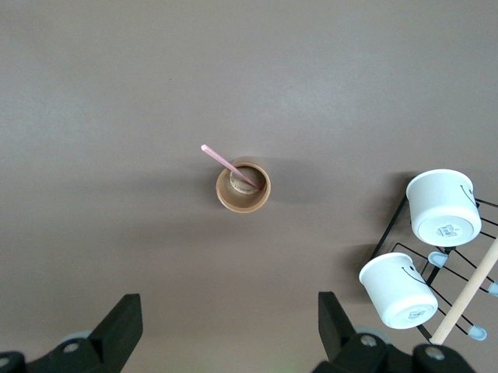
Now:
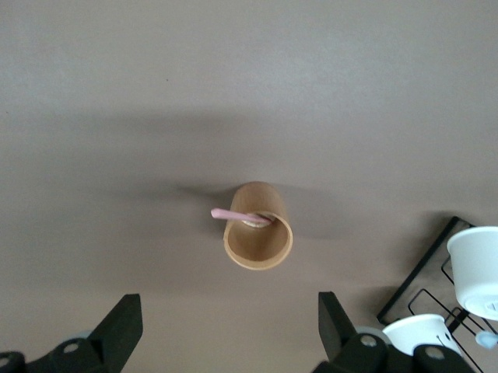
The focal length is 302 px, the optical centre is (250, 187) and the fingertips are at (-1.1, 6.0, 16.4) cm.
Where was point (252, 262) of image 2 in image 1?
[240, 208]
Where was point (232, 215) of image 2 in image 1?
[220, 158]
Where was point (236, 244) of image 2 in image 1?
[227, 197]
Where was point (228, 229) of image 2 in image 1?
[219, 180]
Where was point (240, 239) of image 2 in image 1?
[231, 197]
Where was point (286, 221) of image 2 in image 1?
[267, 174]
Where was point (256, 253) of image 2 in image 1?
[244, 204]
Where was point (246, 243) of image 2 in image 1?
[236, 200]
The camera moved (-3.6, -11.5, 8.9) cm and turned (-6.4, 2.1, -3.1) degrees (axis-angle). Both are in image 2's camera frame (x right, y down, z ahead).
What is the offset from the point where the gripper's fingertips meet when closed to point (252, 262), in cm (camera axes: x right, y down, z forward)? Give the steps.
Same point in image 1: (240, 208)
Lens distortion: small
Without the rotation = (240, 208) rotated by (6.4, -2.1, 3.1) degrees = (229, 173)
Parallax in y = 173 − 262 = -89 px
Pixels from centre = 173 − 187 = -14 px
Depth = (focal length × move down − pixels from centre × move ahead) ÷ parallax = (302 × (-11.5) − (-14) × 8.9) ÷ (-89) = (-3473 − (-124.6)) ÷ (-89) = -3348.4 ÷ (-89) = 37.6 cm
Right of the camera = (x − centre x) × depth ÷ focal length = (252 − 250) × 37.6 ÷ 302 = 0.2 cm
Down from the camera = (y − centre y) × depth ÷ focal length = (262 − 187) × 37.6 ÷ 302 = 9.3 cm
From the fingertips = (right, down, depth) − fingertips = (0.2, 9.3, 37.6) − (-1.1, 6.0, 16.4) = (1.3, 3.3, 21.2) cm
If I closed now, would that point be between the fingertips? no
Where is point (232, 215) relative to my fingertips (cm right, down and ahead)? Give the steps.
Same point in image 1: (220, 158)
Lens distortion: small
Without the rotation = (220, 158) rotated by (6.4, -2.1, 3.1) degrees = (211, 121)
Parallax in y = 121 − 215 = -94 px
Pixels from centre = 121 − 187 = -66 px
Depth = (focal length × move down − pixels from centre × move ahead) ÷ parallax = (302 × (-11.5) − (-66) × 8.9) ÷ (-94) = (-3473 − (-587.4)) ÷ (-94) = -2885.6 ÷ (-94) = 30.7 cm
Right of the camera = (x − centre x) × depth ÷ focal length = (232 − 250) × 30.7 ÷ 302 = -1.8 cm
Down from the camera = (y − centre y) × depth ÷ focal length = (215 − 187) × 30.7 ÷ 302 = 2.8 cm
From the fingertips = (right, down, depth) − fingertips = (-1.8, 2.8, 30.7) − (-1.1, 6.0, 16.4) = (-0.7, -3.2, 14.3) cm
If I closed now, would that point be between the fingertips? no
